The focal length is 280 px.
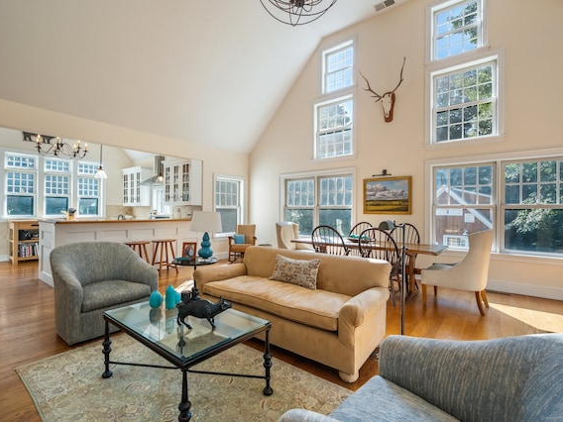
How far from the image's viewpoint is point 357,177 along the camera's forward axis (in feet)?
18.3

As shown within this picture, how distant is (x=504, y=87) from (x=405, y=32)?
193 centimetres

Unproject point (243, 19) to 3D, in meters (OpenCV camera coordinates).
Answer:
(-0.64, -3.20, 4.66)

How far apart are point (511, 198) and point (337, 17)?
4.41 metres

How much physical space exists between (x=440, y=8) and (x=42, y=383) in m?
7.08

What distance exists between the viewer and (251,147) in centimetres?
732

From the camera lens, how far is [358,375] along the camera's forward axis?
2107 mm

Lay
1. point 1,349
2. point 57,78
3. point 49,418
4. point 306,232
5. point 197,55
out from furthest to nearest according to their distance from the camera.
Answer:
point 306,232 > point 197,55 > point 57,78 > point 1,349 > point 49,418

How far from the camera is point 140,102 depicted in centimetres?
487

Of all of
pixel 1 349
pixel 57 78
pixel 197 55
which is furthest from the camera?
pixel 197 55

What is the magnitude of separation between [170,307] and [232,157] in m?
5.31

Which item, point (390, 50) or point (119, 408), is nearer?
point (119, 408)

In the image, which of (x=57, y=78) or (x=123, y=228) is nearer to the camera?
(x=57, y=78)

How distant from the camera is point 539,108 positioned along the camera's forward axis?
13.2ft

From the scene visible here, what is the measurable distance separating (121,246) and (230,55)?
382cm

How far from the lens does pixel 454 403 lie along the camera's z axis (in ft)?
3.71

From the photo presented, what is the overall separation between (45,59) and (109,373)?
4148 mm

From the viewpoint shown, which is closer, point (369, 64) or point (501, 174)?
point (501, 174)

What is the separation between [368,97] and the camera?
5.46m

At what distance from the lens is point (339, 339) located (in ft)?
6.68

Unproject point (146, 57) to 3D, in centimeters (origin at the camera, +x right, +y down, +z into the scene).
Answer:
(-214, -242, 437)

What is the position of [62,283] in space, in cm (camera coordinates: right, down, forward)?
(-201, 67, 252)

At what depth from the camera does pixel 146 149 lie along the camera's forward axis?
5.41 meters
